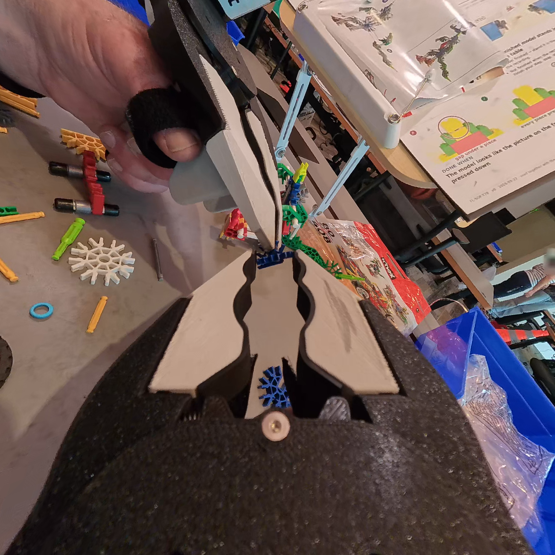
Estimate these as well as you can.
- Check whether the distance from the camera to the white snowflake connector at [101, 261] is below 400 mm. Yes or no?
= Yes
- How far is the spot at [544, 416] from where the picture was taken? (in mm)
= 345
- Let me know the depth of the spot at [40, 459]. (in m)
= 0.111
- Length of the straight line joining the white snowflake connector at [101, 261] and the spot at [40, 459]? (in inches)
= 4.6
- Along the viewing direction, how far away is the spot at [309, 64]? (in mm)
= 290
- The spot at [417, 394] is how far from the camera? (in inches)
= 2.4
